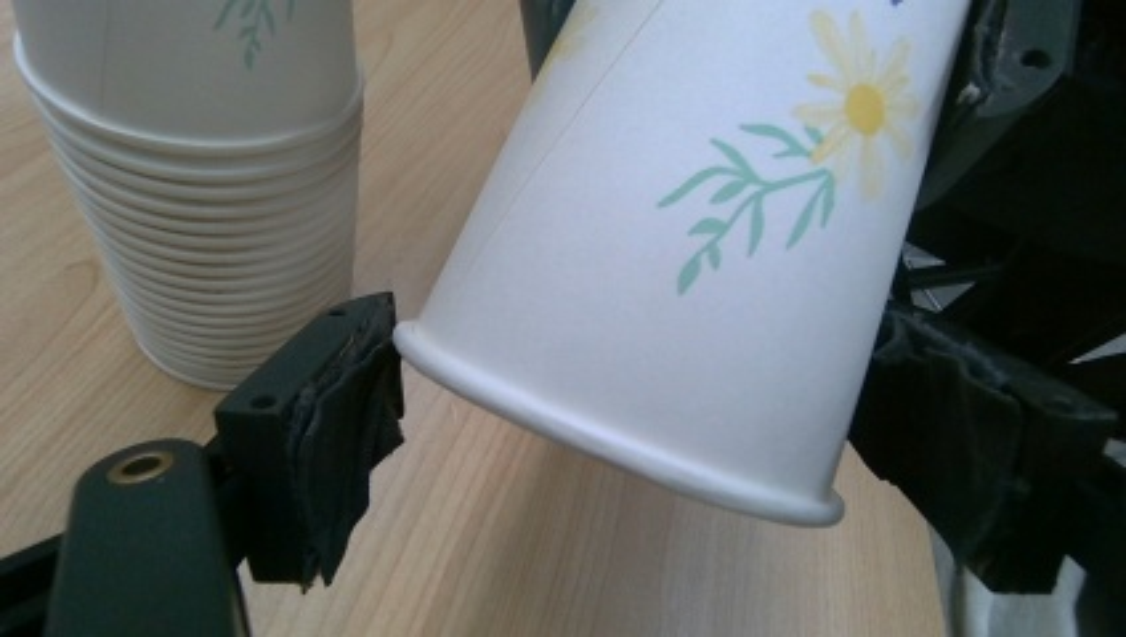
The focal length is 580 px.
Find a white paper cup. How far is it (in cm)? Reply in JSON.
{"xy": [651, 317], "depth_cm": 6.6}
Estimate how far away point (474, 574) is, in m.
0.18
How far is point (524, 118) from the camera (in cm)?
8.0
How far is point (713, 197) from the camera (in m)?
0.07
